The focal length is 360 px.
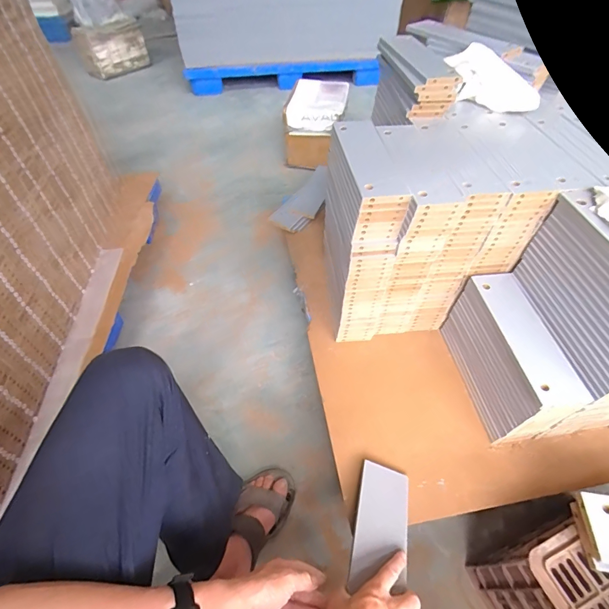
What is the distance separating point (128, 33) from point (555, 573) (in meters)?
2.415

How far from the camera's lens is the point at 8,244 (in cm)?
66.2

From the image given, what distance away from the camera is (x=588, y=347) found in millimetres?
560

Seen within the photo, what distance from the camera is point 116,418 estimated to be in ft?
1.370

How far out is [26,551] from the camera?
0.353m

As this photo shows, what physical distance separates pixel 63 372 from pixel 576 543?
96.3cm

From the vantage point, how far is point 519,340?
613 millimetres

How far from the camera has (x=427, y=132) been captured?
709mm

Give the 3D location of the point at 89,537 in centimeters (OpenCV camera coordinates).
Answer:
(-22.3, 24.1, 37.2)

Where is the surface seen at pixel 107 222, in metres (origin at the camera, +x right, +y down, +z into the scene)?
(-0.600, -0.251, 1.094)

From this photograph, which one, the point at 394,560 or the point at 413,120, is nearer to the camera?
the point at 394,560

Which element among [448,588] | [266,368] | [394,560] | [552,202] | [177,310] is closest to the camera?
[394,560]

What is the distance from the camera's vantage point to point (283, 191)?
1438 millimetres

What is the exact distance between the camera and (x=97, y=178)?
1.004 m

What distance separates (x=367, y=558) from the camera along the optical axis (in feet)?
1.713

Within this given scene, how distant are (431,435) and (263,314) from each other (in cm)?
54.4

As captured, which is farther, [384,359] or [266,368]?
[266,368]

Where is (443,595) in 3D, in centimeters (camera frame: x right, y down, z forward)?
(26.2, 54.7, 67.5)

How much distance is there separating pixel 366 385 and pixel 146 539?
49.2cm

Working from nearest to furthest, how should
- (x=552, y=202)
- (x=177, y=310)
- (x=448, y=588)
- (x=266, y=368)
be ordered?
(x=552, y=202) → (x=448, y=588) → (x=266, y=368) → (x=177, y=310)

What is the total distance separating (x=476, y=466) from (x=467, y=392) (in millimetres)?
148

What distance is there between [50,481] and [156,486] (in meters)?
0.109

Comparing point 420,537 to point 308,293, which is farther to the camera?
point 308,293
